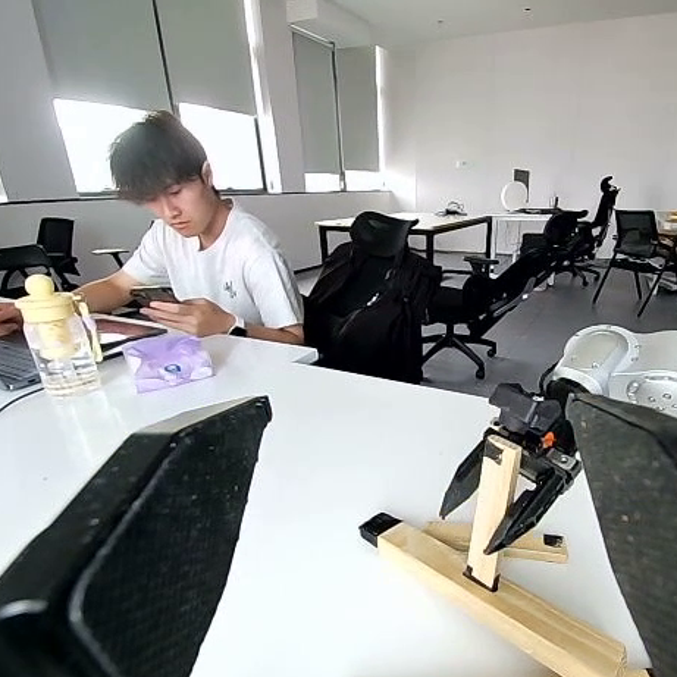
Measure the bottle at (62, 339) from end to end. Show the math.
Physical size ≈ 17.7 cm
Edges: (41, 275), (79, 390)
Apparent size = √((79 − 41)² + (390 − 275)²) = 121 px
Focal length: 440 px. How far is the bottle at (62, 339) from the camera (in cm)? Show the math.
Distance = focal length × physical size ÷ apparent size = 440 × 17.7 ÷ 121 = 64.4 cm
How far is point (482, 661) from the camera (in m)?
0.318
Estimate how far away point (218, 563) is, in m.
0.075
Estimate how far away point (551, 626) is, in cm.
31.5
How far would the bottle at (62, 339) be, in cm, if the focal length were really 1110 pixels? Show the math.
Distance = focal length × physical size ÷ apparent size = 1110 × 17.7 ÷ 121 = 162.4 cm
